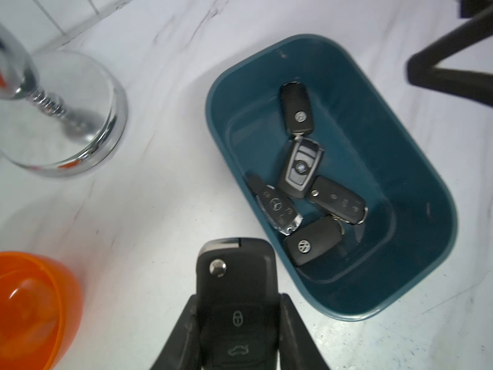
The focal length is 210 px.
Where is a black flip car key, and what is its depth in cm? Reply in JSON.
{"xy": [235, 279], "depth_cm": 7.6}
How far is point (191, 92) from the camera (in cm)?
26.7
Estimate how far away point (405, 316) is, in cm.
22.6
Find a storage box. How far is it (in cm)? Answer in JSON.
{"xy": [397, 160], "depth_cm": 21.5}
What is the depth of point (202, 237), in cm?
23.4
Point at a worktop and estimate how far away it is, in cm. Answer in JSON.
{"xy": [157, 176], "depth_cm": 24.5}
